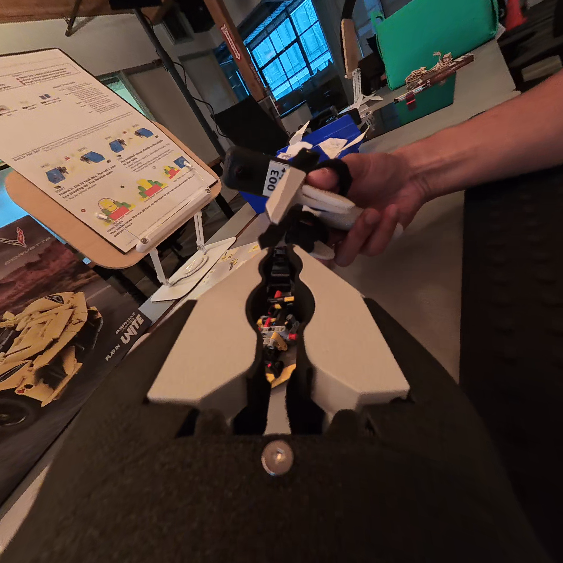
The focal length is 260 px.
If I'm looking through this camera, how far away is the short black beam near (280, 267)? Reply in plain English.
About 5.0 inches.
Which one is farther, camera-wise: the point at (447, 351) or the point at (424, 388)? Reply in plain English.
Farther: the point at (447, 351)
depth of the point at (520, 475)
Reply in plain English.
Its depth is about 4.7 inches.
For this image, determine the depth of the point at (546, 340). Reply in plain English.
It's roughly 5.9 inches from the lens.
